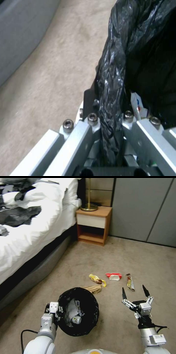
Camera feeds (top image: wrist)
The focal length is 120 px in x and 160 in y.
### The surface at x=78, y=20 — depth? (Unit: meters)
I'd say 0.639 meters.

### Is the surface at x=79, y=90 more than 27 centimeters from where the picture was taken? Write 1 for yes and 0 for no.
1

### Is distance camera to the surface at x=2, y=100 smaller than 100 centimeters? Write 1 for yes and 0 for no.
1

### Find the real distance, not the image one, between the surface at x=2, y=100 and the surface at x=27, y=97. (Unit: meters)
About 0.105 meters, straight-line.

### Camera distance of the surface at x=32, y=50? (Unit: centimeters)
Somewhere near 56.2 centimeters.

